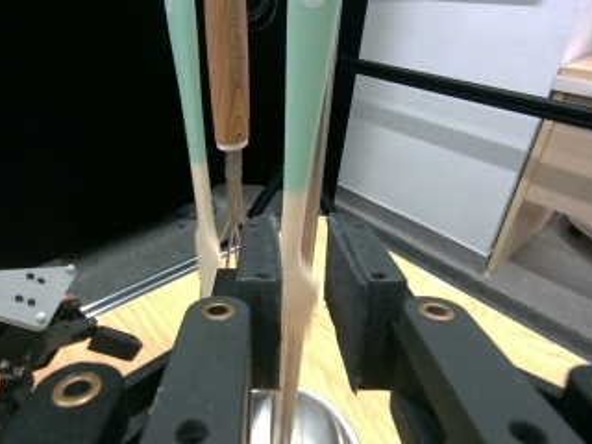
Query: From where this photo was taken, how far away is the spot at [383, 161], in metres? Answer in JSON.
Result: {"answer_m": 1.672}
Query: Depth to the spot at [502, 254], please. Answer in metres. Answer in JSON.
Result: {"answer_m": 1.487}
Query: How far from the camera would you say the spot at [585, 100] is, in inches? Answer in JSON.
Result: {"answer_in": 44.2}
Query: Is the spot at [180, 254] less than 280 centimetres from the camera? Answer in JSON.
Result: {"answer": true}
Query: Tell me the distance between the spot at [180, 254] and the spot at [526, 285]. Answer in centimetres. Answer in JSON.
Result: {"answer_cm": 128.7}
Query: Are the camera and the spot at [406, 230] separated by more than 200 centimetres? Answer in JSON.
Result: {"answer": false}
